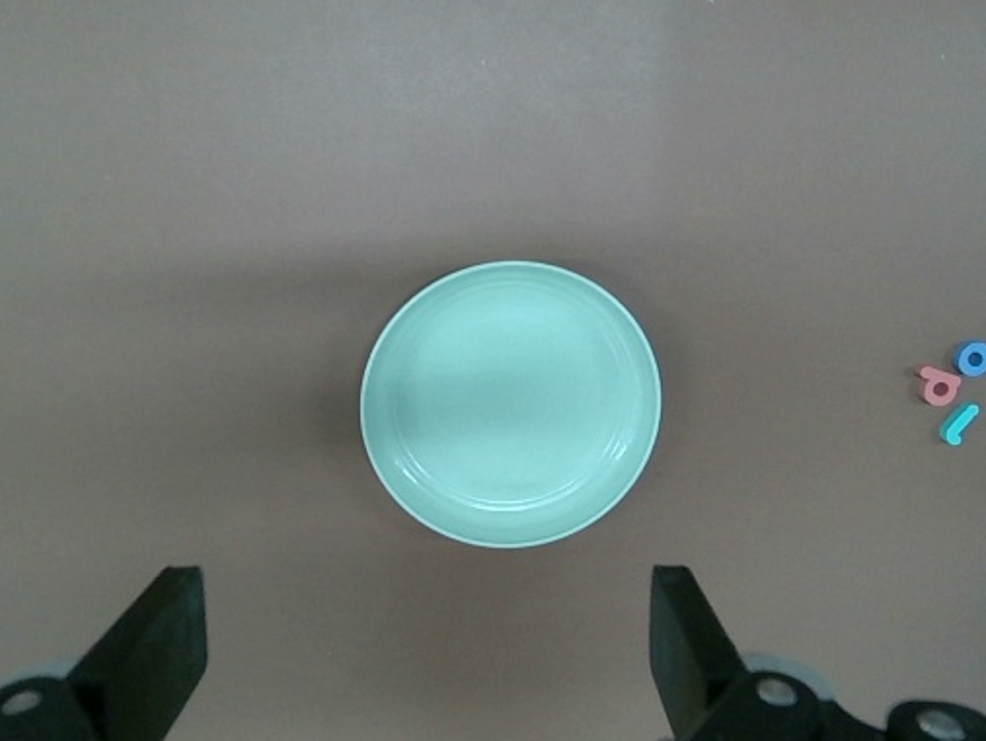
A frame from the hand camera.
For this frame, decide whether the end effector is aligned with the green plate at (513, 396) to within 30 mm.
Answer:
Nope
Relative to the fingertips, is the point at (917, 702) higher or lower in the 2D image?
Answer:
Lower
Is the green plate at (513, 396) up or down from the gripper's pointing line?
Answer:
down
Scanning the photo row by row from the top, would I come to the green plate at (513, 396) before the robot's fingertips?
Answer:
Yep
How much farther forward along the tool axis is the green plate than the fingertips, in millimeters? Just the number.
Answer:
352
